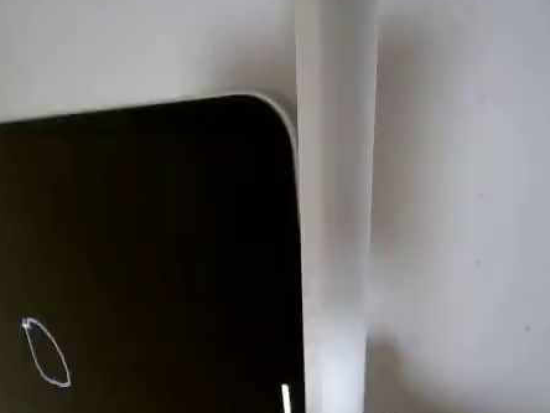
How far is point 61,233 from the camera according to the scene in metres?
0.15

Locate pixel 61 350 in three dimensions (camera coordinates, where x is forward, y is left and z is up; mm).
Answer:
(176, 92, -61)

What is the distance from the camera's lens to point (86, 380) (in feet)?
0.56

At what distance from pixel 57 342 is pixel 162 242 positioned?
0.313 feet

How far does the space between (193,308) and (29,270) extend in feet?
0.32

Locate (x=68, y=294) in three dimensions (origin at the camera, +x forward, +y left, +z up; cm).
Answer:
(16.0, 7.9, -3.4)

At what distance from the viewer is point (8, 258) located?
0.606 ft

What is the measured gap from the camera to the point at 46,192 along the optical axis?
0.15 meters

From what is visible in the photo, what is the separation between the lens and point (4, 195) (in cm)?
17.2

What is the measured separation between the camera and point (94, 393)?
6.63 inches

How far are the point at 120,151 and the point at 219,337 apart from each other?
0.06m

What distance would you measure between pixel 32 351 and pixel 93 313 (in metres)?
0.07

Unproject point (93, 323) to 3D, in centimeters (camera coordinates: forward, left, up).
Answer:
(15.5, 6.8, -4.3)

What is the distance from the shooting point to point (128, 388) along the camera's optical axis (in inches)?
5.96

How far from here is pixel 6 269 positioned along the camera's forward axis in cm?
18.7

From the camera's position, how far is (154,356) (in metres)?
0.14
